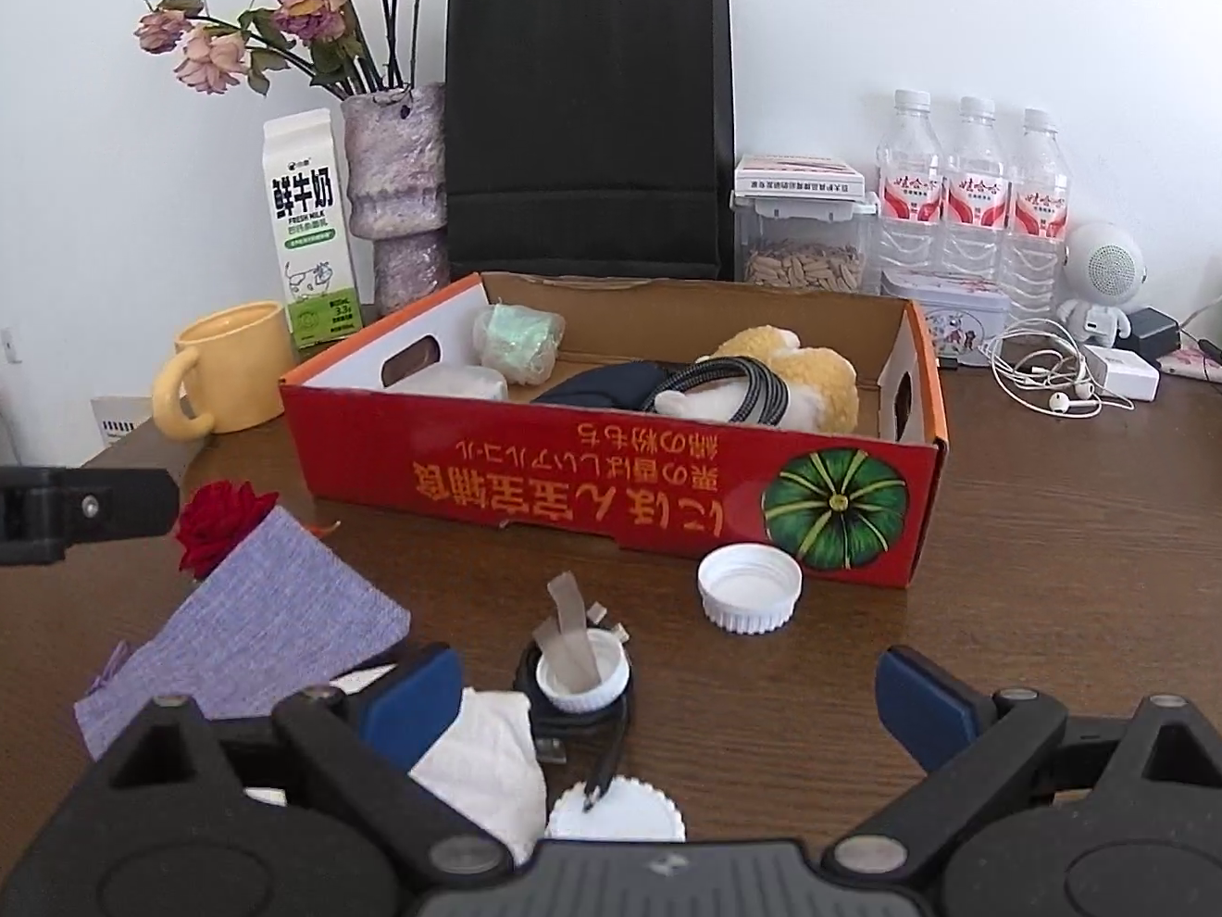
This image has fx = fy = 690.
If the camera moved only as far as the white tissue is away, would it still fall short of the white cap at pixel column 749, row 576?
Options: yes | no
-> yes
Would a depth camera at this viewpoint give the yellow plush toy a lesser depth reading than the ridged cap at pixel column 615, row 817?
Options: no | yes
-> no
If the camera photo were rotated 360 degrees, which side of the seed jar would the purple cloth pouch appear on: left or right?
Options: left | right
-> left
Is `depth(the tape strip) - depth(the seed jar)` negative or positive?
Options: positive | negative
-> negative
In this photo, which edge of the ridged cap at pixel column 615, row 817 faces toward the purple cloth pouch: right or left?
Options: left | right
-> left
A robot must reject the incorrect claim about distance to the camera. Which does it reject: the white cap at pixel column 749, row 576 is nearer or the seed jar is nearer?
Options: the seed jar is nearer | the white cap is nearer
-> the seed jar is nearer
